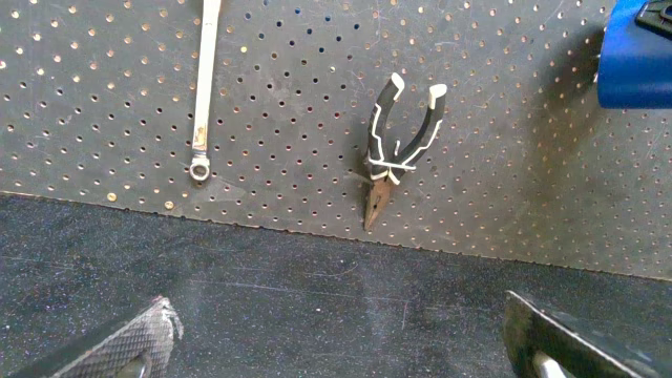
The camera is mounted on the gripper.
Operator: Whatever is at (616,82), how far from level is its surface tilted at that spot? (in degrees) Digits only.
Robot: 64
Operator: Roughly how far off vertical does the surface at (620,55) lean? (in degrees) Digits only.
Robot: 3
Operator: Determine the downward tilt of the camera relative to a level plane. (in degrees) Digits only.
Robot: 30
